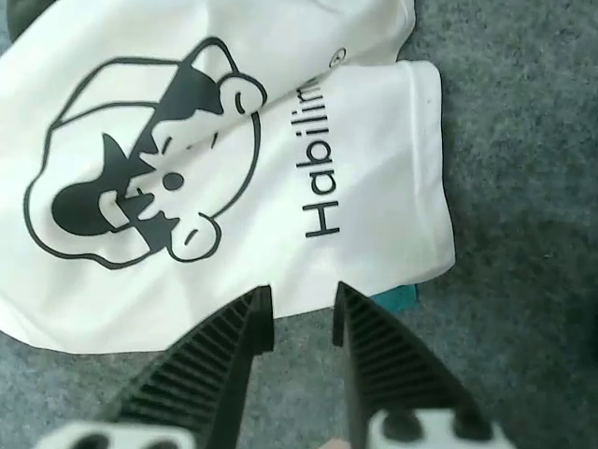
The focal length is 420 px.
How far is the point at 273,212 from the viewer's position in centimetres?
21.3

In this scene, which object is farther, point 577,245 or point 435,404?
point 577,245

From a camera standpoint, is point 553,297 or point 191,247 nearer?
point 191,247

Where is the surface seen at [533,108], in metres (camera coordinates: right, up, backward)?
(0.146, 0.072, -0.263)

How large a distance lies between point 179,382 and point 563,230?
0.244 metres

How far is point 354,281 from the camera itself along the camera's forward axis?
21.6 centimetres

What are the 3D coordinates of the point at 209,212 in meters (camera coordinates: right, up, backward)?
(-0.044, 0.006, -0.214)

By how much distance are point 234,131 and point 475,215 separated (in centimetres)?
15.2

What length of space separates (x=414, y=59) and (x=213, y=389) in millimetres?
256

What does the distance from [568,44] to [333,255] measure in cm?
20.7

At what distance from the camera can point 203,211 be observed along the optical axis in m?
0.214

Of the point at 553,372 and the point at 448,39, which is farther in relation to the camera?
the point at 448,39

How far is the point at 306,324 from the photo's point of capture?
0.261m

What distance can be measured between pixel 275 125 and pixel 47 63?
0.107 meters

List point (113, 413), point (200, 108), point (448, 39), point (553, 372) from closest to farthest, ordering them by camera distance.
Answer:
point (113, 413)
point (200, 108)
point (553, 372)
point (448, 39)

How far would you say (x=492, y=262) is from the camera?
9.93 inches

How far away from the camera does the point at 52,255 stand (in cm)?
21.0

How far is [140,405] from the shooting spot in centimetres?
8.3

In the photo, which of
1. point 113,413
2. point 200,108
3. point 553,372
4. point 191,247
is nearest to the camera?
point 113,413

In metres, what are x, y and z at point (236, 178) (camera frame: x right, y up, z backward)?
(-0.031, 0.024, -0.213)

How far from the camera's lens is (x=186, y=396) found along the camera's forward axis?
87 mm

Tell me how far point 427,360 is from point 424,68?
0.587 feet

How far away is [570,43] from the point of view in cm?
26.6
